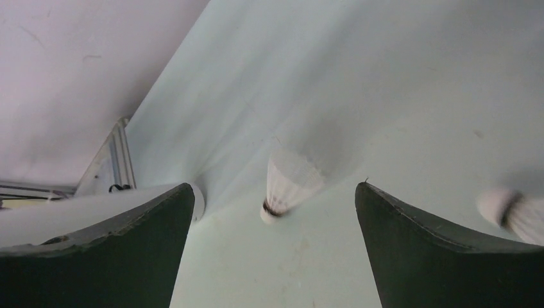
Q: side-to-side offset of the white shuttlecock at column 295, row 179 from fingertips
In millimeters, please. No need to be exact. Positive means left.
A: -21
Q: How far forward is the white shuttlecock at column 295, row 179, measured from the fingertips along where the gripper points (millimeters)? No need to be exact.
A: 71
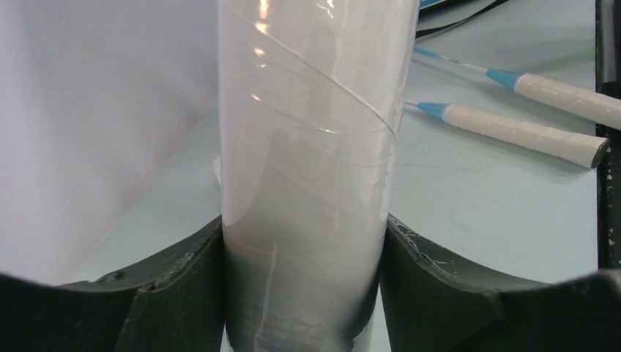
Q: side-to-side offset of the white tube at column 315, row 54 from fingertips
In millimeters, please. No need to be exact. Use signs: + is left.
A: -3
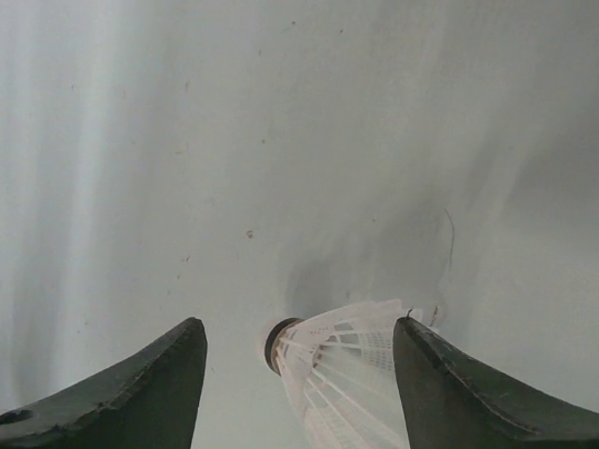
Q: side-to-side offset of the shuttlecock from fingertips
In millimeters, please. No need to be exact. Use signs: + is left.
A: -21
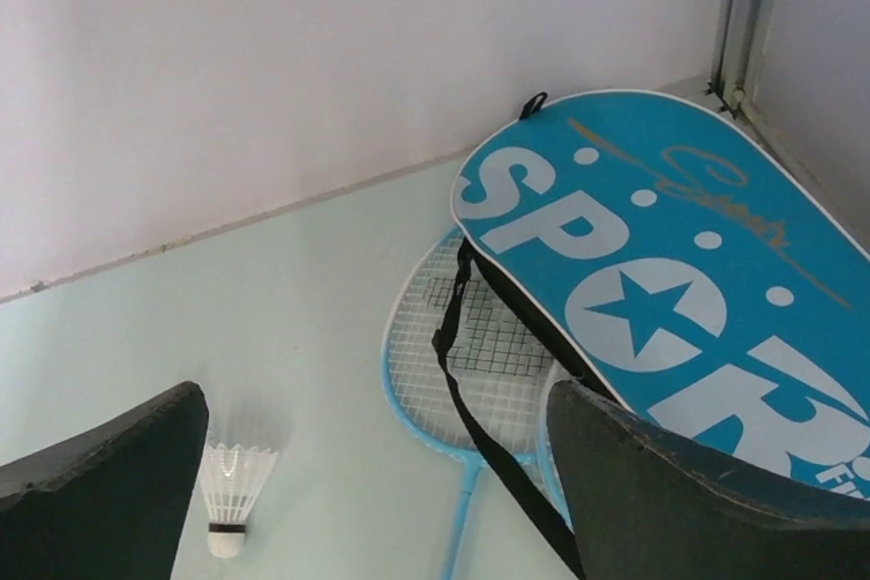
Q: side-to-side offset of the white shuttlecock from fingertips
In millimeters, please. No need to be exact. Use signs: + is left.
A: 100
